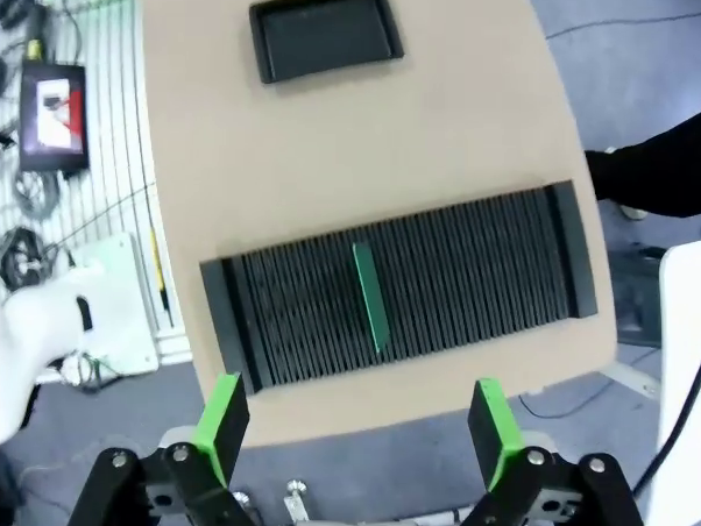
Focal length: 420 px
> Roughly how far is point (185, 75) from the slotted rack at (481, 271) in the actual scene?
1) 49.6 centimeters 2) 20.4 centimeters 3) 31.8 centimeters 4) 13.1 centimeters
1
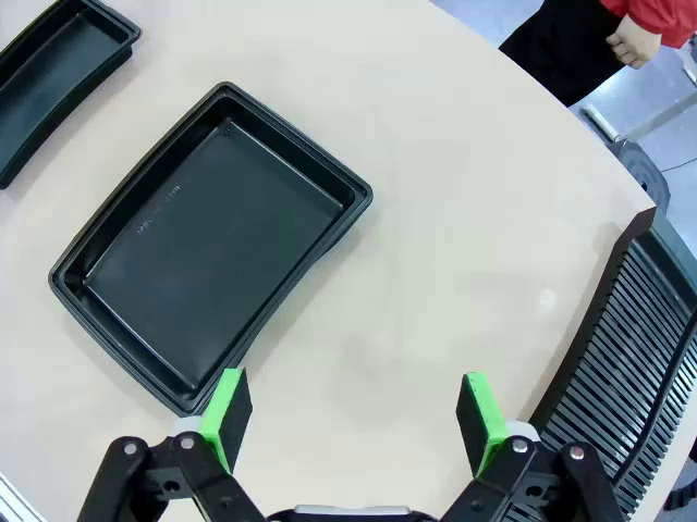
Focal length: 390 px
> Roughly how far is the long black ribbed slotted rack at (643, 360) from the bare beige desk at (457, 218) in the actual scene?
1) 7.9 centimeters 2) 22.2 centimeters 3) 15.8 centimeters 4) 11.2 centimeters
2
